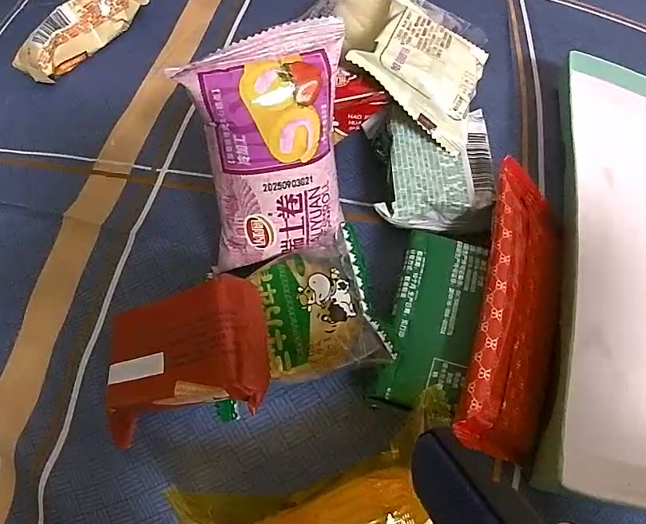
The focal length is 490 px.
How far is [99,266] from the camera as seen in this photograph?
230 mm

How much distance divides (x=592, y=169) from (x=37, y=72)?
1.180ft

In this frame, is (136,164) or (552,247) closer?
(552,247)

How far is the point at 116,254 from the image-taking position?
9.16 inches

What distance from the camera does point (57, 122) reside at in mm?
279

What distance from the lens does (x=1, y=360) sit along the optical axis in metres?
0.207

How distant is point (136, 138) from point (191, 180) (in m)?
0.052

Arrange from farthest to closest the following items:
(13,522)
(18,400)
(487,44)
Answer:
(487,44) → (18,400) → (13,522)

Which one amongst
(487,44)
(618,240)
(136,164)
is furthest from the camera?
(487,44)

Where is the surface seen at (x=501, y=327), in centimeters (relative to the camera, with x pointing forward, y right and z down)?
(17.1, 6.6, 2.3)

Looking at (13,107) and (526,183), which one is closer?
(526,183)

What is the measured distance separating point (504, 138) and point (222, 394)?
7.96 inches

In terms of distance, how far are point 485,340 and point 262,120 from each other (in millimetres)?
109

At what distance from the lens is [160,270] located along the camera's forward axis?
0.228 m

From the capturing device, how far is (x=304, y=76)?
16.5 cm

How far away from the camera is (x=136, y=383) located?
0.561 ft

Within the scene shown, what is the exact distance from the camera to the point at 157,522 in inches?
6.90

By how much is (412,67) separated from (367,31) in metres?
0.061

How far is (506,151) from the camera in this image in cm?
25.2

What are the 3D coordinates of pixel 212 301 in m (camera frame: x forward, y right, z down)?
(0.168, -0.038, 0.014)

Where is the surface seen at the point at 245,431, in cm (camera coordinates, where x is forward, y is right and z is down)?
(19.3, -3.0, 7.0)

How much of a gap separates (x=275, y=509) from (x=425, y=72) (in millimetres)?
194
